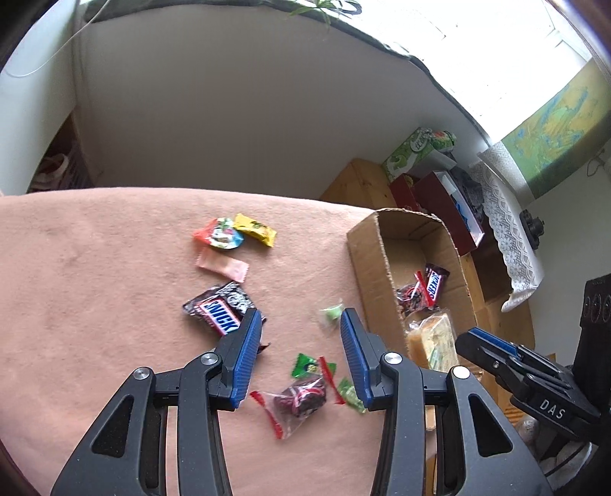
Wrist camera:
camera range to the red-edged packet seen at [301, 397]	17.5 centimeters
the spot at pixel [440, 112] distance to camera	63.1 centimeters
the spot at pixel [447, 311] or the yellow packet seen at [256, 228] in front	The yellow packet seen at [256, 228]
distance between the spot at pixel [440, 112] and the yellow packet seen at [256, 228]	83.5 centimeters
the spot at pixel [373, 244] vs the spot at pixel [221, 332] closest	The spot at pixel [221, 332]
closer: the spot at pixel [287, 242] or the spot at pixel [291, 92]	The spot at pixel [287, 242]
